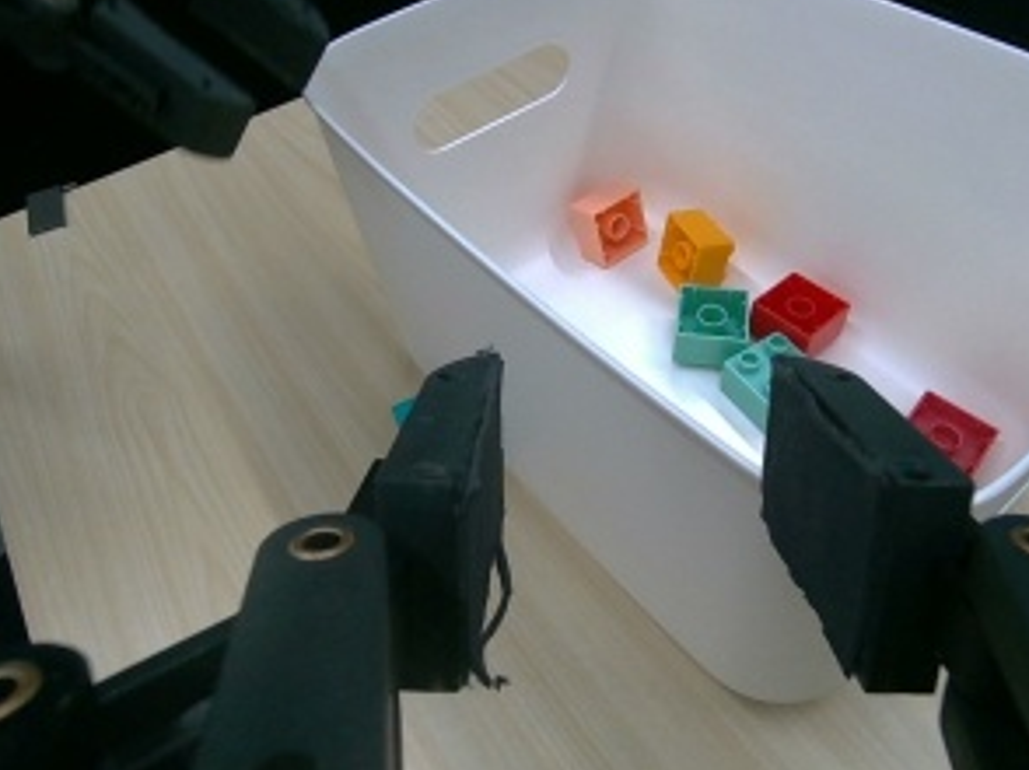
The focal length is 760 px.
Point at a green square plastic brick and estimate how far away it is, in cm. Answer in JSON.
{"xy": [712, 337], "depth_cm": 33.9}
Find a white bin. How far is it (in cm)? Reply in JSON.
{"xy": [1020, 211], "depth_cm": 26.6}
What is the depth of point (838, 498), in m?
0.078
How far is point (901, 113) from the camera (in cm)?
28.4
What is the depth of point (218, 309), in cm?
40.4
